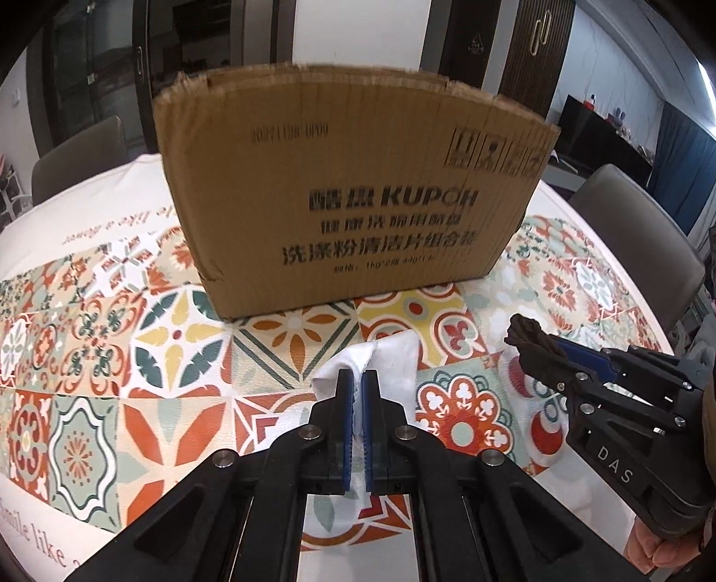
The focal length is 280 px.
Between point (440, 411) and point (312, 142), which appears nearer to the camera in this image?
point (312, 142)

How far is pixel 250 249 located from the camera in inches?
5.60

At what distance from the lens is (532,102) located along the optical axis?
5.847ft

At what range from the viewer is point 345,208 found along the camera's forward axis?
0.141 m

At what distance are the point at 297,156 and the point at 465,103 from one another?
0.084 metres

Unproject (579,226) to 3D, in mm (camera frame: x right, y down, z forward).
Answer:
(391, -121, 374)

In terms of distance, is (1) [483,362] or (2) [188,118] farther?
(1) [483,362]

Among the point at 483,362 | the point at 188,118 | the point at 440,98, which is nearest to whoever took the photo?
the point at 188,118

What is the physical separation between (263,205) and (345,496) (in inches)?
6.15

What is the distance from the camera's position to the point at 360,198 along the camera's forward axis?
0.139 metres

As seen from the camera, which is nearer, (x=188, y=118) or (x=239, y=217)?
(x=188, y=118)

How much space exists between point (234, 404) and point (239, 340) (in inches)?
1.82

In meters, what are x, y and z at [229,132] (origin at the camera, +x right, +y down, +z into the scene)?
(-0.052, -0.065, 0.092)

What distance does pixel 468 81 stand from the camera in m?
2.119

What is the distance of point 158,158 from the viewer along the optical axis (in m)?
0.393

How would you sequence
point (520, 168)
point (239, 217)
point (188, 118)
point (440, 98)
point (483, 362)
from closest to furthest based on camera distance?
point (188, 118) < point (440, 98) < point (239, 217) < point (520, 168) < point (483, 362)

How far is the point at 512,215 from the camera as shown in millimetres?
181

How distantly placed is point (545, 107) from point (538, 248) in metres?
2.793

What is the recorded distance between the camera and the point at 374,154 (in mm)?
121

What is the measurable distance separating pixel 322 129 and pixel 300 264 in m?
0.081

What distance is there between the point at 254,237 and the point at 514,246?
281mm

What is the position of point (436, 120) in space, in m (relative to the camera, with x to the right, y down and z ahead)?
(0.037, -0.082, 0.112)

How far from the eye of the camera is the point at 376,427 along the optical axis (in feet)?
0.249
